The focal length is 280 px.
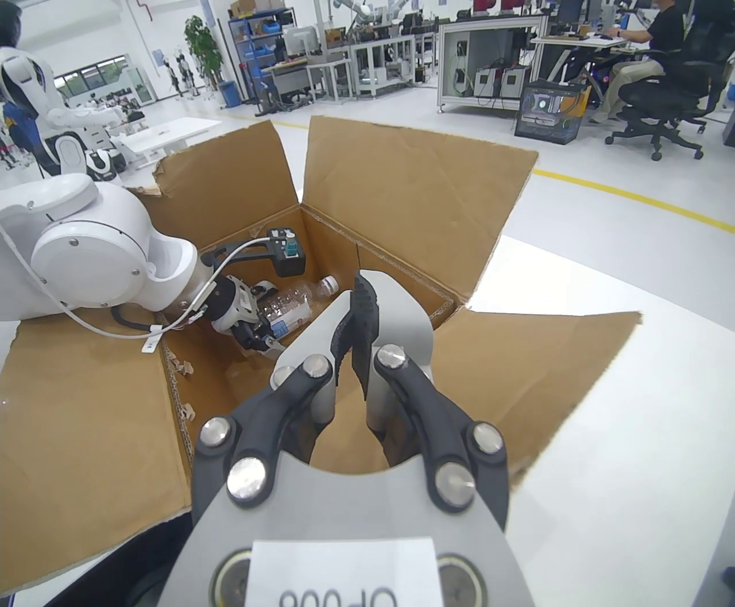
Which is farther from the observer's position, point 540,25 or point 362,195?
point 540,25

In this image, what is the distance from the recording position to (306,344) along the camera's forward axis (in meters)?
0.10

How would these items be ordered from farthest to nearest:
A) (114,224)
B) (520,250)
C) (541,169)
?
(541,169) > (520,250) > (114,224)

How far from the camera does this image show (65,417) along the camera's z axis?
7.09 inches

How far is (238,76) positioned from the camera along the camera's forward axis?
4.92 m

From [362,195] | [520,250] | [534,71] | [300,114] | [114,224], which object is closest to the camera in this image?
[114,224]

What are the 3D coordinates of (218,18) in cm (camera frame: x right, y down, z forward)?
(-232.9, -487.8, 449.2)

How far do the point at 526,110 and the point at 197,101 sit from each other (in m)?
5.84

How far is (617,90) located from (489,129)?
1124 millimetres

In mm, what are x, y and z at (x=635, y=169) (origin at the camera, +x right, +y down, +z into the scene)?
(2010, -891, 1753)

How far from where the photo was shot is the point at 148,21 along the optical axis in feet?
15.26

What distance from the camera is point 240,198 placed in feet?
1.23

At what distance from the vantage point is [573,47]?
2106mm

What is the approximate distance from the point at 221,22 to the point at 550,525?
7040 millimetres

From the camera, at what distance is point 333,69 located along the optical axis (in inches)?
169.33

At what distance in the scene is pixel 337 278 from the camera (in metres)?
0.45

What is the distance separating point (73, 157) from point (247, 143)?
2.03 m

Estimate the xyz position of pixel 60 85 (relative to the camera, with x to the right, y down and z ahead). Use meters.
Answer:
(-5.314, -3.856, 4.499)

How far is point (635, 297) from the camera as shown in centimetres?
38.5

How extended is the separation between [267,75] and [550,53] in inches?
169.14

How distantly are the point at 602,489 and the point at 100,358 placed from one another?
18.77 inches

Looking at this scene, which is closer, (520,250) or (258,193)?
(258,193)

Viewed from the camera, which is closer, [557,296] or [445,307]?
[445,307]
